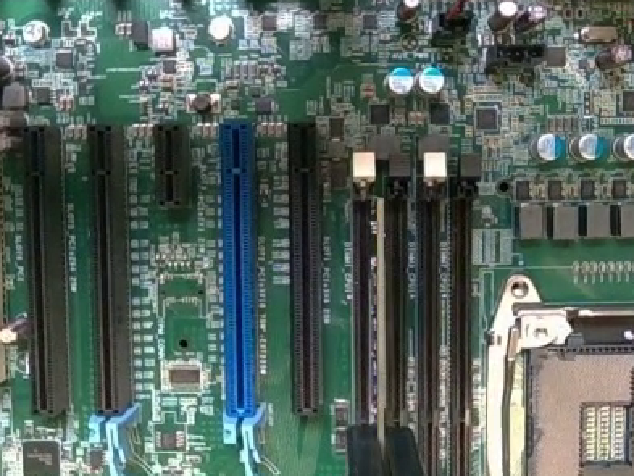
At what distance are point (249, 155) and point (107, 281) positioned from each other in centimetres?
5.9

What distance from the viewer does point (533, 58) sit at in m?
0.186

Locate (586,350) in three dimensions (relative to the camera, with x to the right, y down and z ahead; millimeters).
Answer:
(86, 36, 201)

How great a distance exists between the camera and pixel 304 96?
7.83 inches

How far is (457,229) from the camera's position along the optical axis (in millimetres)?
196

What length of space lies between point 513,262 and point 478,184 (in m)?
0.027

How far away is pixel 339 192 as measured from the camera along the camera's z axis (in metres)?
0.201

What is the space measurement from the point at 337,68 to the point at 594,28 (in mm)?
81

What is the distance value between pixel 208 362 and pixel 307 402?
0.034 metres

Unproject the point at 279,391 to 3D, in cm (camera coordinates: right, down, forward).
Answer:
(-1.2, 4.9, 20.7)

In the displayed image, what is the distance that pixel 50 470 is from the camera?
0.211 m

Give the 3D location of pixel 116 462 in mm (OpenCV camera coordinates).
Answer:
(-61, 68, 196)

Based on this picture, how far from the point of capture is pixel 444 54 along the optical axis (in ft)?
0.643

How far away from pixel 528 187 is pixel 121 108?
0.430 feet

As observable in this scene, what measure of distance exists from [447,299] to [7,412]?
147 millimetres

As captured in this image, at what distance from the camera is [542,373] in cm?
20.2

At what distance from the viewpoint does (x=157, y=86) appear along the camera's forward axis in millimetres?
200

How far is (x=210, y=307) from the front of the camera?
0.674 ft
